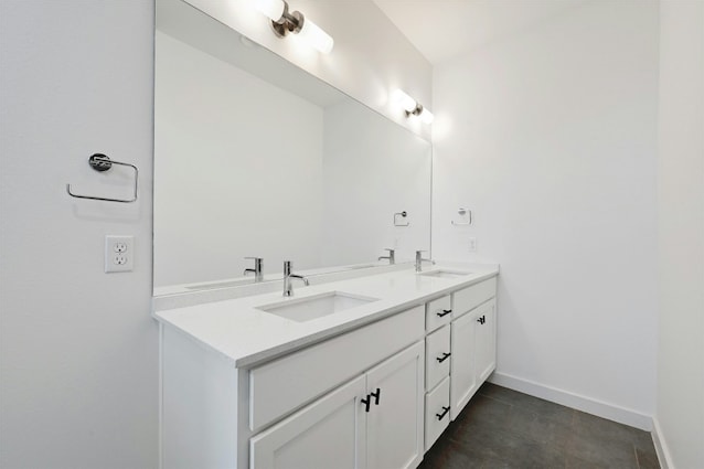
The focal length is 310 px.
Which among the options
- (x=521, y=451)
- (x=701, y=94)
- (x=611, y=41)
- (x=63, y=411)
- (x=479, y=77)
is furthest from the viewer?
(x=479, y=77)

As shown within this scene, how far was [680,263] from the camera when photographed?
1.31m

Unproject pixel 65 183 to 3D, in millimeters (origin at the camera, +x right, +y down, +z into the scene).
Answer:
(-784, -139, 860)

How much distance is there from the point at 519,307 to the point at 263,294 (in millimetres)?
1817

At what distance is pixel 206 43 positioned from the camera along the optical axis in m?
1.20

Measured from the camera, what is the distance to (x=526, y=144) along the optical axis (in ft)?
7.21

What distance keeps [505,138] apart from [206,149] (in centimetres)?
203

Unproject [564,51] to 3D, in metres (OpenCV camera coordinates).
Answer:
(1.40, -1.21, 2.06)

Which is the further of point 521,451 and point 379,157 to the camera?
point 379,157

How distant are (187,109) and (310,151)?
2.13 ft

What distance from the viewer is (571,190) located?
2.02 meters

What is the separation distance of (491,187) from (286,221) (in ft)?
5.29

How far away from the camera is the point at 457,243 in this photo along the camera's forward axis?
98.4 inches

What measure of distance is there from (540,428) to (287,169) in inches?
79.0

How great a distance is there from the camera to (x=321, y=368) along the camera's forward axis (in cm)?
89

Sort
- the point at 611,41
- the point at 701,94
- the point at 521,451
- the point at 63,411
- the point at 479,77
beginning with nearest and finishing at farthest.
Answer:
1. the point at 63,411
2. the point at 701,94
3. the point at 521,451
4. the point at 611,41
5. the point at 479,77

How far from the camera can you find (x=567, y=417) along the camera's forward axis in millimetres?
1906

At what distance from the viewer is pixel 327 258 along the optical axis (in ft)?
5.74

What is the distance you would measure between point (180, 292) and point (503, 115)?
92.7 inches

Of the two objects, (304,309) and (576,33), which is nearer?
(304,309)

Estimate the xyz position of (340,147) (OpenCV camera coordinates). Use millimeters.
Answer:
(-69, -523, 1879)

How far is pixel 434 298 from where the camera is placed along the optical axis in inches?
56.8

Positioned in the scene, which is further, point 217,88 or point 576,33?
point 576,33
